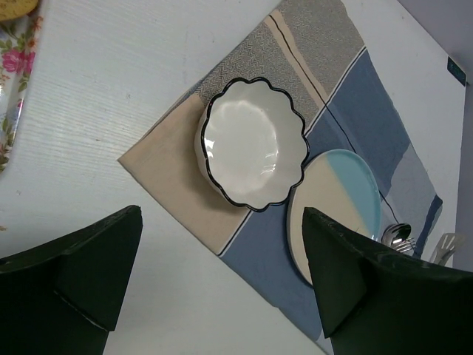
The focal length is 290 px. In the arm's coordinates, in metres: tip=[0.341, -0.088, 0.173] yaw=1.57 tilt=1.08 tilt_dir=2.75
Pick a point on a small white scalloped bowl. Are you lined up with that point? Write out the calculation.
Small white scalloped bowl: at (252, 147)
Spot straight below the gripper: (133, 206)
Gap right in the image ≈ 0.133 m
Gap up in the image ≈ 0.068 m
Image right, in the arm's axes = (cos(yaw), sin(yaw)) = (cos(1.57), sin(1.57)) = (0.001, 1.000)
Image up, in the arm's axes = (-sin(yaw), cos(yaw)) = (-1.000, 0.001)
Move = gap right × image right + gap up × image up = 0.133 × (0.001, 1.000) + 0.068 × (-1.000, 0.001) = (-0.068, 0.133) m
Goal = tip + move = (0.341, -0.088) + (-0.068, 0.133) = (0.273, 0.045) m
Length of the move = √((-0.068)² + 0.133²) = 0.149 m
Lined up (within 0.02 m)? 0.149 ≥ 0.02, so no
